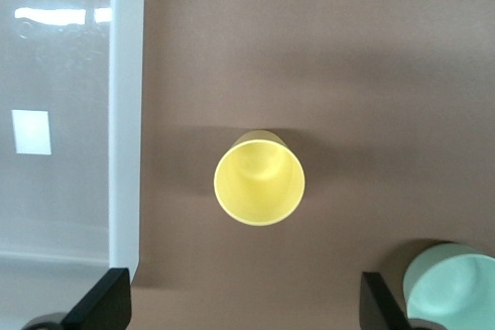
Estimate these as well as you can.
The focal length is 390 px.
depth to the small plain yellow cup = 415 mm
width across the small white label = 35 mm
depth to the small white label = 396 mm
